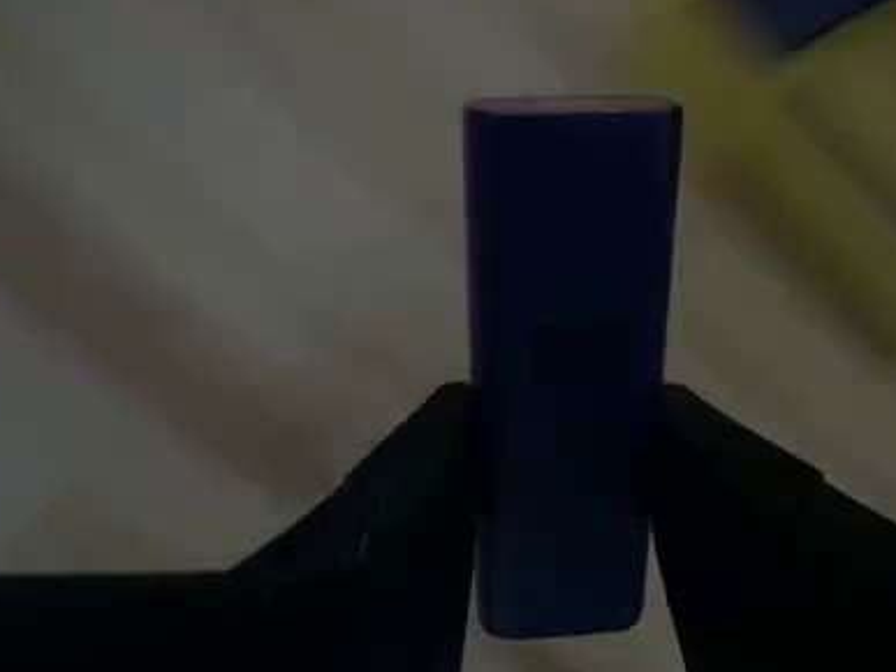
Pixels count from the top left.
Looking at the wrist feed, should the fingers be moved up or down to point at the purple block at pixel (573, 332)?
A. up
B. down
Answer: A. up
